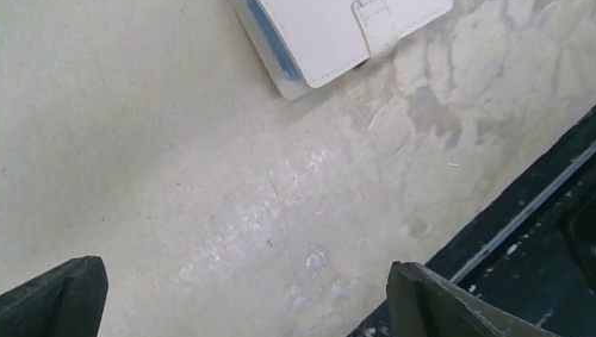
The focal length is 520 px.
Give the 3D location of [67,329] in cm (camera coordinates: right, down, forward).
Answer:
(-5.4, 3.7, 11.5)

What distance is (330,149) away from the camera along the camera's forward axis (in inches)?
11.64

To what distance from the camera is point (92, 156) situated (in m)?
0.24

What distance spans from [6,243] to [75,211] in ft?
0.11

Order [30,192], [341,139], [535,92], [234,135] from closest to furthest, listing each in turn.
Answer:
[30,192], [234,135], [341,139], [535,92]

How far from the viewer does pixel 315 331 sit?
0.30 meters

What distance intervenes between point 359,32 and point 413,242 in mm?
139

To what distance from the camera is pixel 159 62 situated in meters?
0.25

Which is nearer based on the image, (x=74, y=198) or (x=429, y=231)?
(x=74, y=198)

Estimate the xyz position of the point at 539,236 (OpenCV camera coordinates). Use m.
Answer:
(0.172, 0.049, 0.375)

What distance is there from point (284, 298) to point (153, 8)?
0.549 feet

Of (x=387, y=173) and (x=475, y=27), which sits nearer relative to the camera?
(x=387, y=173)

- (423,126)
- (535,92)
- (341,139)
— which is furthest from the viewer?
(535,92)

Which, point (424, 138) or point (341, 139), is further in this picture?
point (424, 138)

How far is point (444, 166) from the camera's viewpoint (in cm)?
33.5

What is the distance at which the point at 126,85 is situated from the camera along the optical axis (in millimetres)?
242

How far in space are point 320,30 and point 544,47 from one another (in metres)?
0.20

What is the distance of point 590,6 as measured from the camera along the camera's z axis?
1.284 feet

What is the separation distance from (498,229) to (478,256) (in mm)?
25

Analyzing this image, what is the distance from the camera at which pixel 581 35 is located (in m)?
0.39

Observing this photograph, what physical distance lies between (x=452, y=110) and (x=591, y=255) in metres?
0.17

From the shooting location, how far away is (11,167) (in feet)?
0.72

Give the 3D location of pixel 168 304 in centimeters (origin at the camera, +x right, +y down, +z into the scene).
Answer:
(-6.6, 6.9, 25.6)
